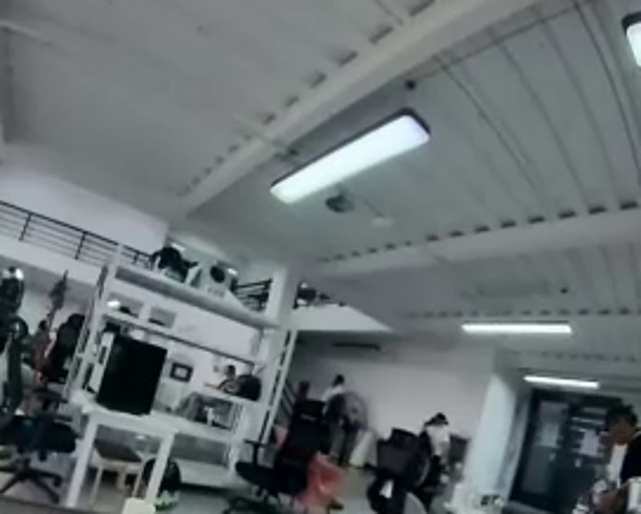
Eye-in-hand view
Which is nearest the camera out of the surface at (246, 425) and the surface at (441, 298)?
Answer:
the surface at (246, 425)
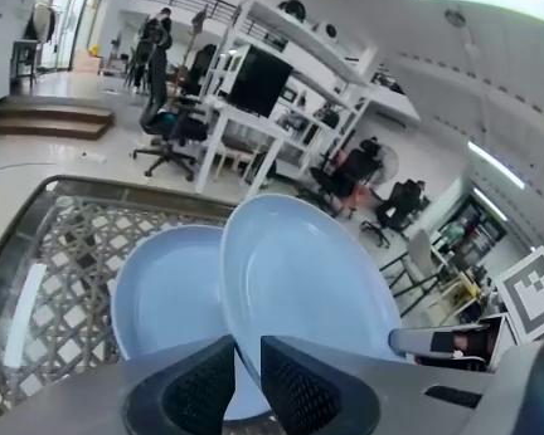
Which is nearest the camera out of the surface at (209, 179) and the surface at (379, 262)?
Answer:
the surface at (209, 179)
